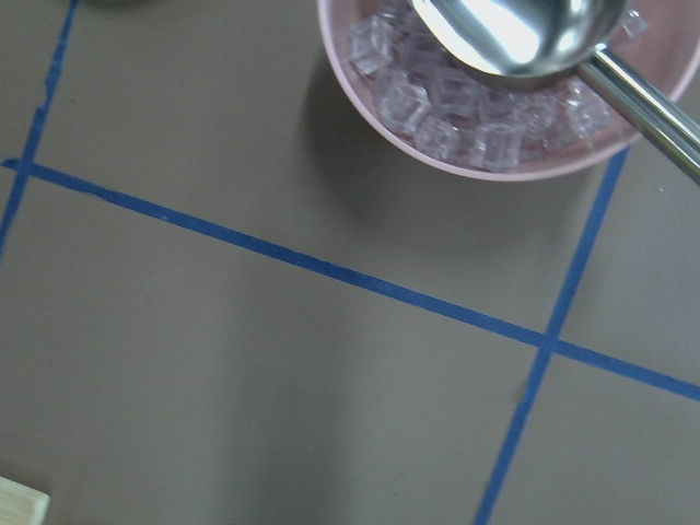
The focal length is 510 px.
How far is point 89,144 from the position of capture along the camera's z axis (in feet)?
1.213

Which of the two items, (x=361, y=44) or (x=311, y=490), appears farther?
(x=311, y=490)

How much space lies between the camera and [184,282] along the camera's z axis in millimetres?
369

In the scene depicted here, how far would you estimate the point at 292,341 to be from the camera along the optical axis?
366 millimetres

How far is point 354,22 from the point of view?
302 mm

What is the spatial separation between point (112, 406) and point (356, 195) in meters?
0.239

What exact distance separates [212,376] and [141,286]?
0.085 m

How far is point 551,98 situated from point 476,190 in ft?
0.264

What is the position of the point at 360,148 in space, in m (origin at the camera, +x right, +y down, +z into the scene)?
(0.006, -0.080, 0.358)

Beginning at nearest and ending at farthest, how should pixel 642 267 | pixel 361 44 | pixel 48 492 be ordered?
pixel 361 44
pixel 642 267
pixel 48 492

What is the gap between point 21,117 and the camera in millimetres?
372

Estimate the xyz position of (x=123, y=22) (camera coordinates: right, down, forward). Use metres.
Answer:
(-0.166, -0.173, 0.366)

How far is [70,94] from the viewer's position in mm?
370

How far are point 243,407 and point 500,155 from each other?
0.248 meters

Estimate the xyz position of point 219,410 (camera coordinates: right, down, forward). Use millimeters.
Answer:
(-97, 110, 371)

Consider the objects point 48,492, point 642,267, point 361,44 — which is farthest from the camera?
point 48,492

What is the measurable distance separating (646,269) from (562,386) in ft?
0.327

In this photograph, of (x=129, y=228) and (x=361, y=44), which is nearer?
(x=361, y=44)

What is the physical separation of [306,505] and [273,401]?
8.0 cm

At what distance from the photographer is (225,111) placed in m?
0.363

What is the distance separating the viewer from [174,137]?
36.6 cm

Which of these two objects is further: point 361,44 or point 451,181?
point 451,181

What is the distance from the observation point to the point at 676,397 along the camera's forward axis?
35.2cm
